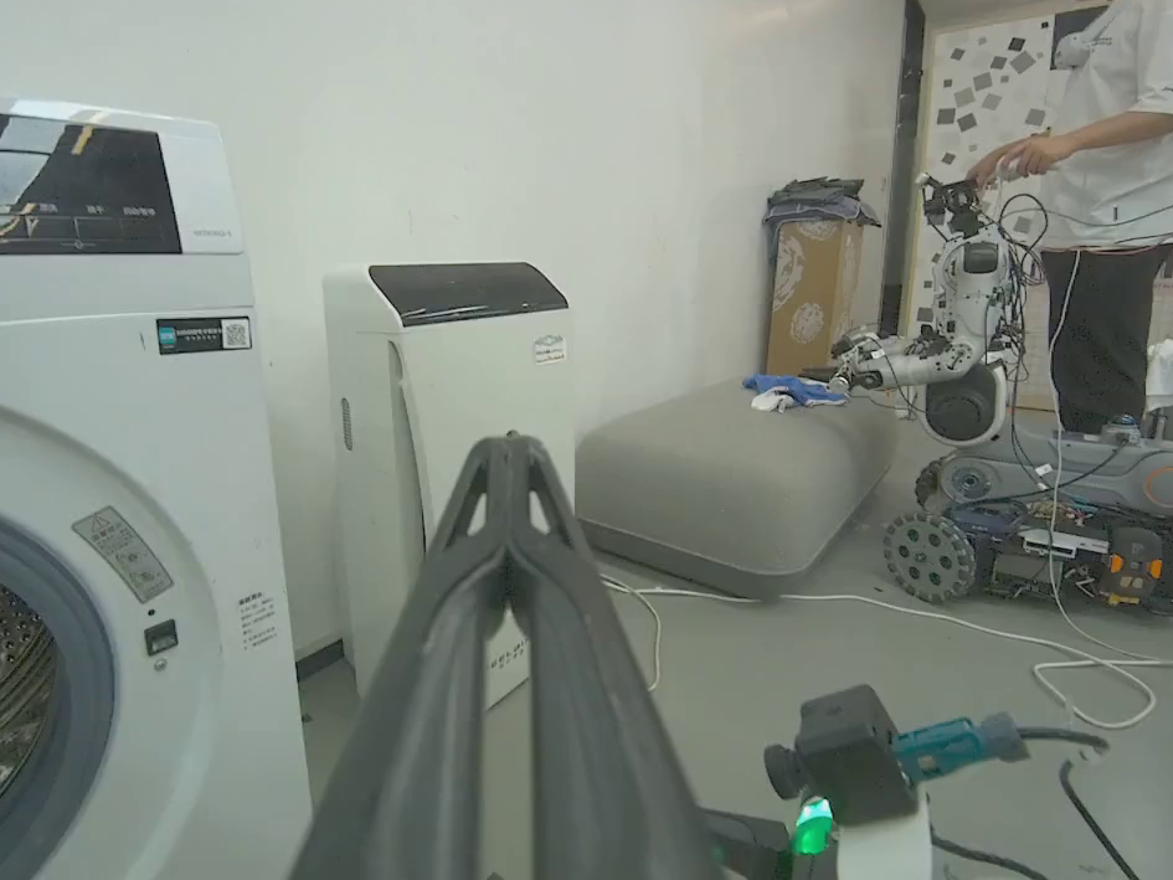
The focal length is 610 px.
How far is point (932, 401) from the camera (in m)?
1.312
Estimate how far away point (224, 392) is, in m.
0.445
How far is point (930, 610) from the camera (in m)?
1.210
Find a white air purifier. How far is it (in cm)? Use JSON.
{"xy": [446, 332], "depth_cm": 78.2}
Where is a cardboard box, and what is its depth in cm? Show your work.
Location: (821, 245)
Edges: (772, 294), (851, 301)
Size in the image = sqrt((851 - 772)**2 + (301 - 294)**2) = 79 px
True size ~ 25.7 cm
Depth = focal length * true size / size in the image = 610 * 25.7 / 79 = 198.4 cm
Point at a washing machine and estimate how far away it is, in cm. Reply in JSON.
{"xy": [15, 701], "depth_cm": 42.3}
